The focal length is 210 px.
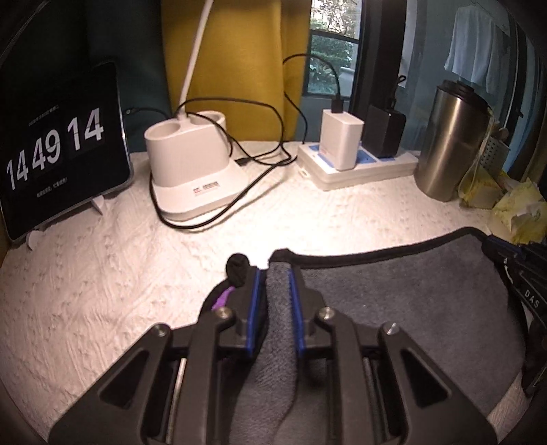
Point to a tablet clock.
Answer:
(58, 150)

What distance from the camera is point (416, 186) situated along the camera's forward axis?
25.7cm

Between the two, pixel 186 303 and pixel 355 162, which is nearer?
pixel 186 303

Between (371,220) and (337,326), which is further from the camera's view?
(371,220)

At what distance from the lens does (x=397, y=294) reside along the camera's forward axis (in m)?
0.134

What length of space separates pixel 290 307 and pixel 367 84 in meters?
0.433

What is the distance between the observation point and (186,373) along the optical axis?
0.154 feet

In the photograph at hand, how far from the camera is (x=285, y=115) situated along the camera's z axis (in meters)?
0.247

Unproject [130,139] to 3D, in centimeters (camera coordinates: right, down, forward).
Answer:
(-20.4, -11.9, 23.6)

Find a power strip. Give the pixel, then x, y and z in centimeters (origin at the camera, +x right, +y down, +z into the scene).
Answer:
(355, 164), at (10.1, -6.8, 23.0)

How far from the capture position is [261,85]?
201mm

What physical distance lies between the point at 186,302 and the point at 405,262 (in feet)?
0.600

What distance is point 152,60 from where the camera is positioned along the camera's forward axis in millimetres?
173

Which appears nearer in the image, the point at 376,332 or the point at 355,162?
the point at 376,332

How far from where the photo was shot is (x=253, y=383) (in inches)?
3.11

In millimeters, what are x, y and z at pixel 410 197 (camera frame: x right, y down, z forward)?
(186, -32, 234)

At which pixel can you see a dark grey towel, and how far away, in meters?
(403, 291), 0.136 meters

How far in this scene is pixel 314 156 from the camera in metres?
0.241

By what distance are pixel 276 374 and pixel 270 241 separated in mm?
111

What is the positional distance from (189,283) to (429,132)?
334 mm
